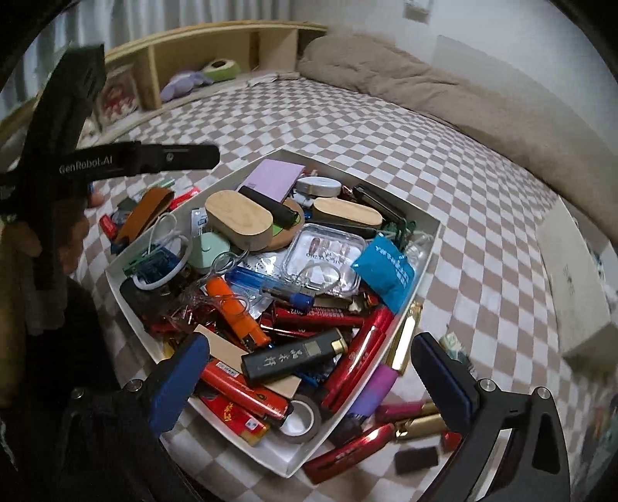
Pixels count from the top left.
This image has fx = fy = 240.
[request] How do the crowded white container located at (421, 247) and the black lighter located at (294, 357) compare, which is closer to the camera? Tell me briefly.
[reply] Looks like the black lighter.
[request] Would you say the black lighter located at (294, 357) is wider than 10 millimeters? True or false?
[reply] True.
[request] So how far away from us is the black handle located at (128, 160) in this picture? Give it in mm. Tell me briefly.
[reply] It's roughly 83 millimeters from the lens.
